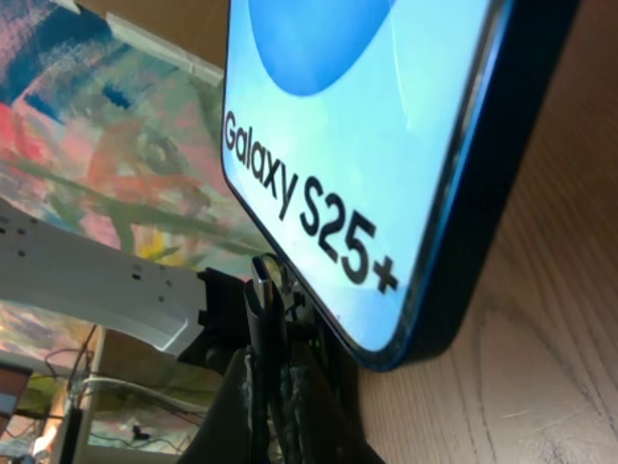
How far am I from the phone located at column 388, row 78, measured at the fingertips?
72mm.
